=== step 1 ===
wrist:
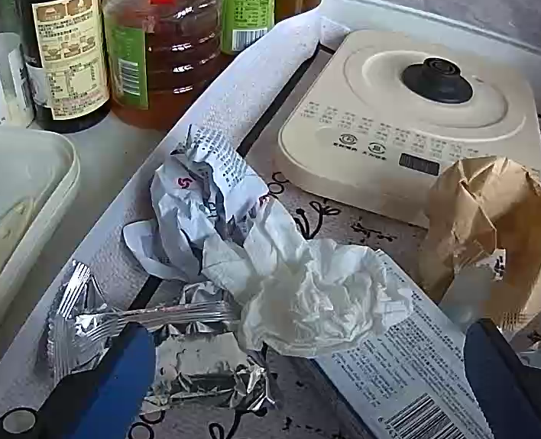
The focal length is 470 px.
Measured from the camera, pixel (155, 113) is 309 millimetres away.
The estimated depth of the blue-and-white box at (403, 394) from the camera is 170 millimetres.
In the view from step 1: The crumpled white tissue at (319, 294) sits 176 millimetres from the camera.
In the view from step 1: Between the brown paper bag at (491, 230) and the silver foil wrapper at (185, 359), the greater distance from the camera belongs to the brown paper bag.
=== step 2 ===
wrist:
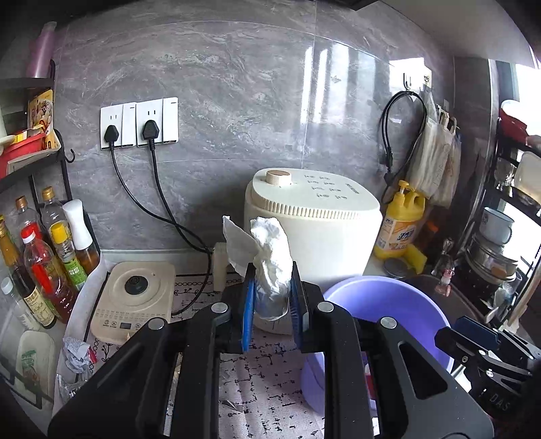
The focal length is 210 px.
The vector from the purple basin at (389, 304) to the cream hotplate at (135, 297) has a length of 461 millimetres.
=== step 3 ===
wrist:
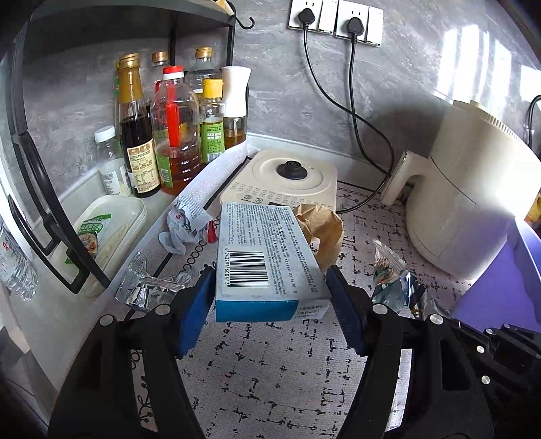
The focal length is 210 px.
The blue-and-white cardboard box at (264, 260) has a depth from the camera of 120 millimetres.
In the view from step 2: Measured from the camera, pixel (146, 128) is 309 millimetres away.
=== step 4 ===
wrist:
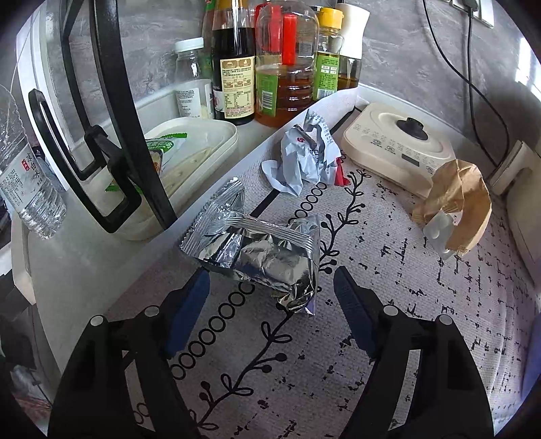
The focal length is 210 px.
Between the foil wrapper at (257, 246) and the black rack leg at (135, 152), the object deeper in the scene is the foil wrapper.
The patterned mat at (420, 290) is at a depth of 126 millimetres.
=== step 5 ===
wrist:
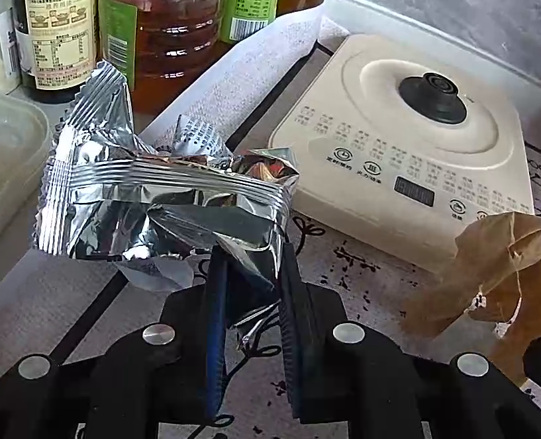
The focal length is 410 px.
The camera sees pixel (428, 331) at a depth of 184 millimetres.
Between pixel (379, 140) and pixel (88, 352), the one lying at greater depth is pixel (379, 140).
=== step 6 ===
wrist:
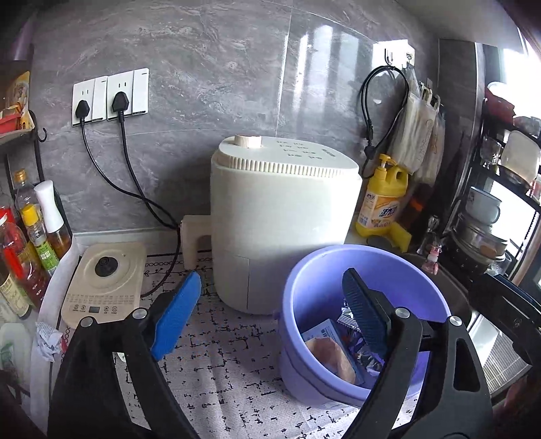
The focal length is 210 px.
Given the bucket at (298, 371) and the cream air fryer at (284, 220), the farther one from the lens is the cream air fryer.
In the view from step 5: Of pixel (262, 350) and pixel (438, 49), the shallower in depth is pixel (262, 350).
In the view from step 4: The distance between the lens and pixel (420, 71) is 231 millimetres.
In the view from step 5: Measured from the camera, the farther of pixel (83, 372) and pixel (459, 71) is pixel (459, 71).
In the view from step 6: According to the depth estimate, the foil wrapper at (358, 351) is 204 millimetres from the camera.
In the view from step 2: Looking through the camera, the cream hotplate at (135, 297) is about 336 millimetres away.
